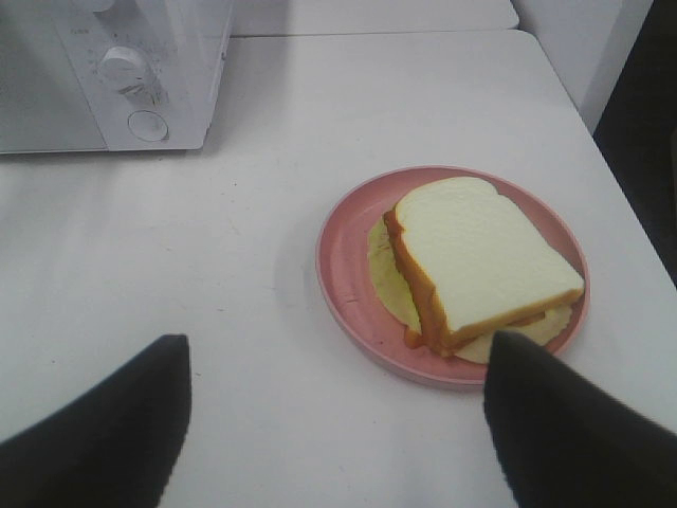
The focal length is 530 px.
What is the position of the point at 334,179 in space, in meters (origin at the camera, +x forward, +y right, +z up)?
(0.522, -0.003, 0.054)

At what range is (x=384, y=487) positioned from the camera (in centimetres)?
33.8

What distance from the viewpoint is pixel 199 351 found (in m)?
0.401

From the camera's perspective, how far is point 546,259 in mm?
389

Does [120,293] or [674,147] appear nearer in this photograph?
[120,293]

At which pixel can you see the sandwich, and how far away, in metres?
(481,259), 0.388 metres

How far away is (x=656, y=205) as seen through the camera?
4.926 feet

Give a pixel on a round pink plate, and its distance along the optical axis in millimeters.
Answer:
(344, 259), 445 millimeters

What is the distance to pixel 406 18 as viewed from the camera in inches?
28.62

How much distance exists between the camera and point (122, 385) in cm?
9.1

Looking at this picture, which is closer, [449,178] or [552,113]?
[449,178]

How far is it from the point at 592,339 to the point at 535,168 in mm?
192

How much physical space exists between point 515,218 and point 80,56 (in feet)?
1.247

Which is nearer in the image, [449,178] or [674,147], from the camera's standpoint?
[449,178]

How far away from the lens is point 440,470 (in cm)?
34.4

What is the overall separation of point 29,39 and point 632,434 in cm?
49.7

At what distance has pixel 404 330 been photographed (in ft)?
1.320

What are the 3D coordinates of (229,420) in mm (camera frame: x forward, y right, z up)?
(367, -75, -129)

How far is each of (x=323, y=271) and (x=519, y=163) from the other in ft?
0.815
